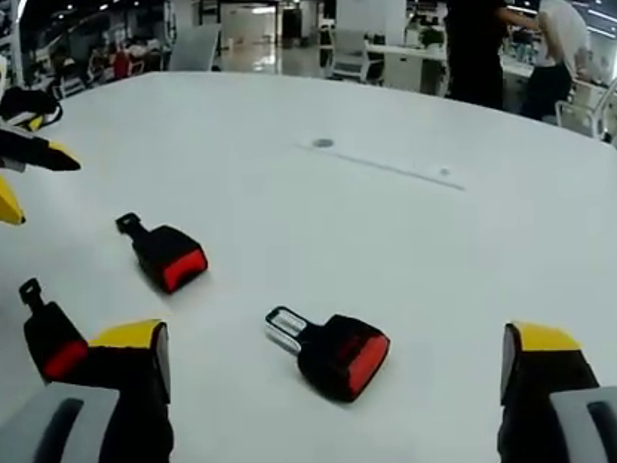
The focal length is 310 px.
Please compare point (x=321, y=230) and point (x=459, y=407) and say which is nearer to the camera. Tell me briefly.
Depth-wise, of point (x=321, y=230) and point (x=459, y=407), the nearer is point (x=459, y=407).
What depth does the camera see point (x=156, y=199) at? No need to be exact. Tell me briefly.
The camera's distance to point (x=156, y=199) comes out to 42 centimetres.
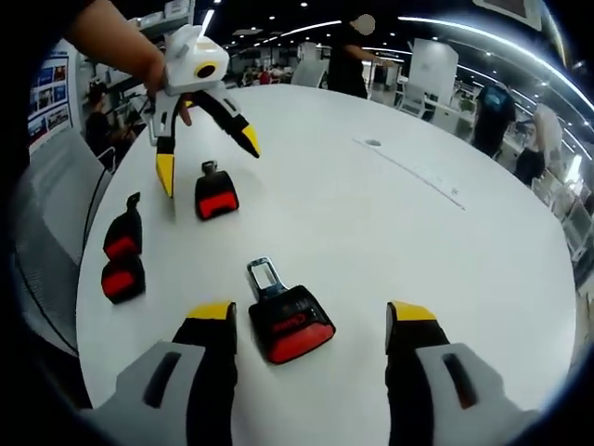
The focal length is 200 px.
Please compare point (x=392, y=366) and point (x=356, y=313) and say which is nearer to the camera. Tell me briefly.
Depth-wise, of point (x=392, y=366) and point (x=356, y=313), the nearer is point (x=392, y=366).
What depth does the camera see point (x=392, y=224) at? No need to be exact. Tell me briefly.
The camera's distance to point (x=392, y=224) comes out to 22 centimetres.
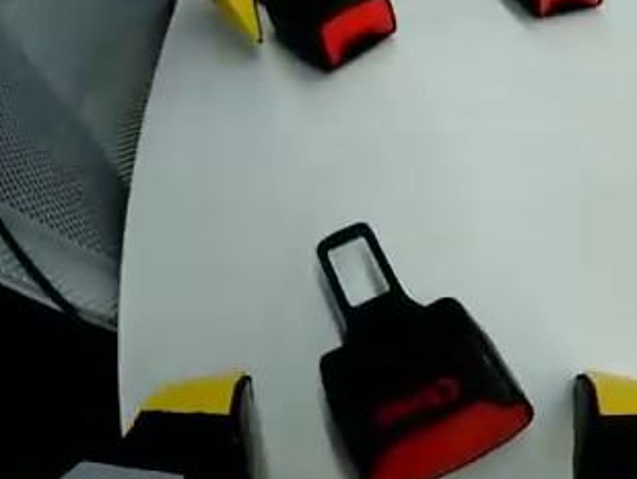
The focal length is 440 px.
Please compare point (x=607, y=368) and point (x=316, y=106) and say which is nearer to the camera. Tell me briefly.
Depth-wise, of point (x=607, y=368) and point (x=316, y=106), the nearer is point (x=607, y=368).
What depth does the camera see point (x=205, y=275) at? No need to be exact. Tell me briefly.
The camera's distance to point (x=205, y=275) comes out to 18 centimetres.
